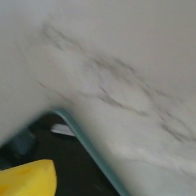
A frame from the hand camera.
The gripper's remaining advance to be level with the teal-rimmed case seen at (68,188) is 4.1 centimetres.
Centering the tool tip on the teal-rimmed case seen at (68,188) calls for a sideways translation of 4.4 centimetres left.
